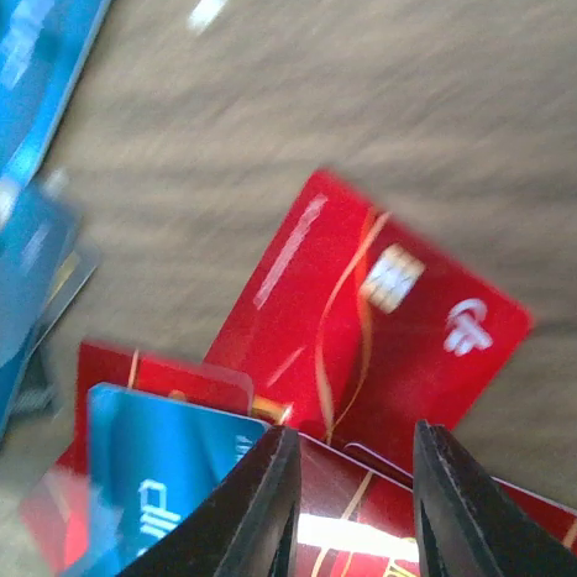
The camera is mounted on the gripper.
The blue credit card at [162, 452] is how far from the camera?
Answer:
approximately 11.9 cm
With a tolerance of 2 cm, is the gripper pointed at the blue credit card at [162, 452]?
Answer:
no
